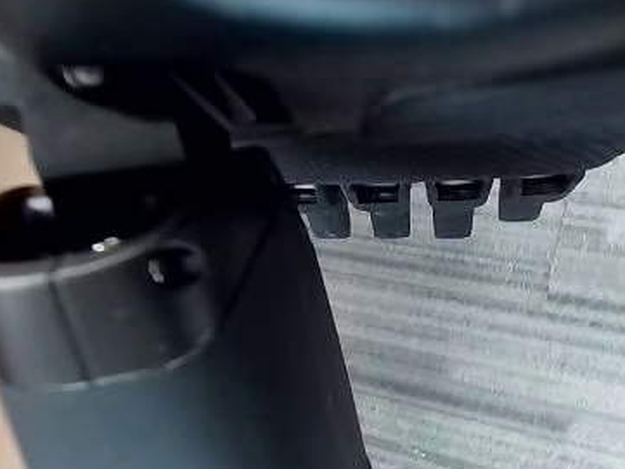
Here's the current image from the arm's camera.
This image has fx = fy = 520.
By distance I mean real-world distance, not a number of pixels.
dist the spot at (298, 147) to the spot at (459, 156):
2.3cm
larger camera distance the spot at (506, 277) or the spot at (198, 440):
the spot at (506, 277)
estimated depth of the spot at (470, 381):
56.0cm
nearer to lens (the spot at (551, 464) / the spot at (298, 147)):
the spot at (298, 147)
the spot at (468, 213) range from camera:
12.3cm
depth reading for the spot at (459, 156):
7.3cm
